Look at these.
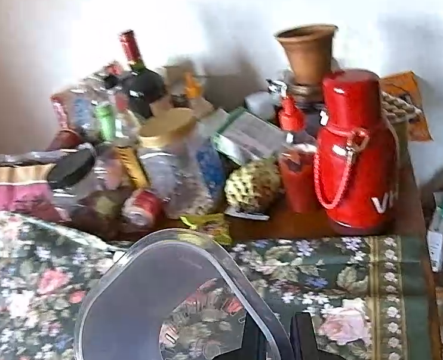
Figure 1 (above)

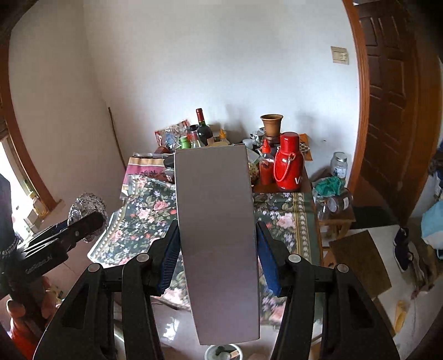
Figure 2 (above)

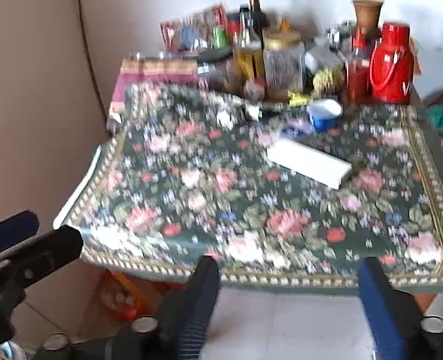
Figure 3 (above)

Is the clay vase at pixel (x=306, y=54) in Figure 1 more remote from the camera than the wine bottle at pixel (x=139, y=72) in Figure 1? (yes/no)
No
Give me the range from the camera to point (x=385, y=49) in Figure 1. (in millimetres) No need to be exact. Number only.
598
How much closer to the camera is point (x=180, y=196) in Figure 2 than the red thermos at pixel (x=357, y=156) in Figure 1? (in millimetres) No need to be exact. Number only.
252
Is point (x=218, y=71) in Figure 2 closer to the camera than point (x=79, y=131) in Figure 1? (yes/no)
Yes
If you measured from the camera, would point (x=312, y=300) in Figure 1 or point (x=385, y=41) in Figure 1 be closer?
point (x=312, y=300) in Figure 1
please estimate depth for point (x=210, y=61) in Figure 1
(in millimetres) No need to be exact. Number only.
704
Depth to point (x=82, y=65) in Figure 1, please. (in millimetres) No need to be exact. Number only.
776
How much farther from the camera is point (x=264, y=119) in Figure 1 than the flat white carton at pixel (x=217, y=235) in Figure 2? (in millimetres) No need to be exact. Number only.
519
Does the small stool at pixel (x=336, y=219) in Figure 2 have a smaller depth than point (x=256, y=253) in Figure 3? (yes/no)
No
